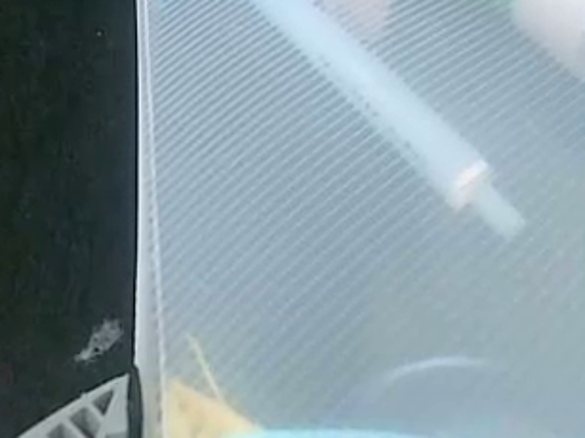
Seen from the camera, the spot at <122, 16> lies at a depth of 23.8 cm.
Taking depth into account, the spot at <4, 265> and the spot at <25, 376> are 3.3 cm apart.
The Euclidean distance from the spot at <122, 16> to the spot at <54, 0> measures 1.9 cm.
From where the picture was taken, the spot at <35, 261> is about 24.1 cm away.
